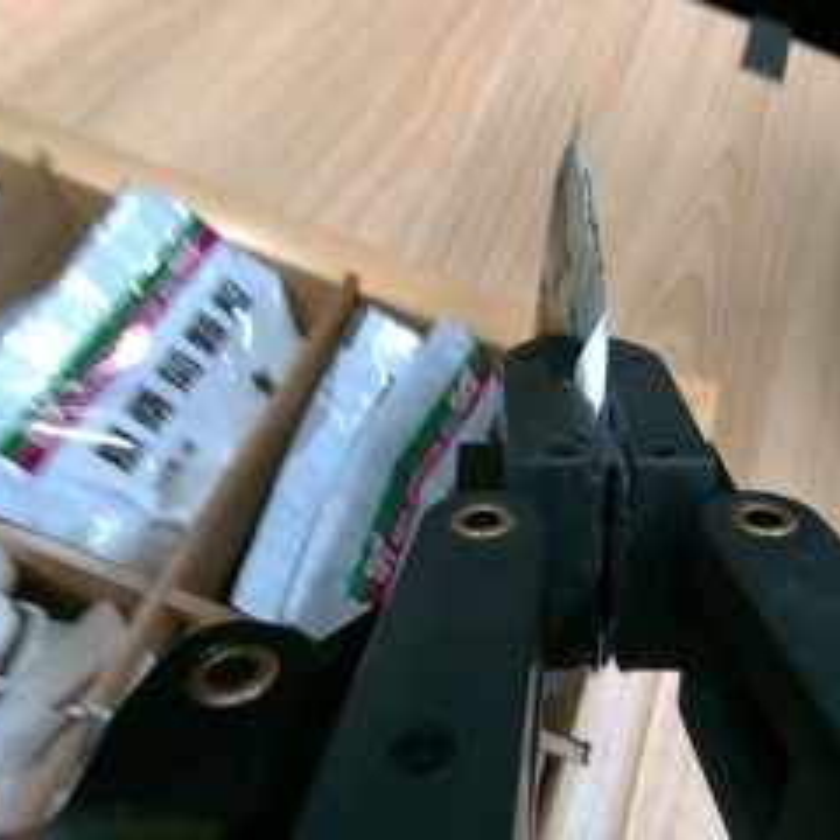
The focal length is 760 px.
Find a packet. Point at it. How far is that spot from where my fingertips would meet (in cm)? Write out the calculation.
Where the fingertips would meet: pixel (589, 434), depth ≈ 11.2 cm
Packet: pixel (82, 439), depth ≈ 13.2 cm
Forward = object depth - fingertip depth = 13.2 - 11.2 = 2.0 cm
Right of the fingertips ≈ -8.6 cm
Down from the fingertips ≈ 0.1 cm
Straight-line distance = √(forward² + right² + down²) = √(2.0² + (-8.6)² + 0.1²) = 8.8 cm
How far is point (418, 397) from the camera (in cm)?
15.0
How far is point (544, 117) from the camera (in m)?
0.30
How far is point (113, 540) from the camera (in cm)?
12.6
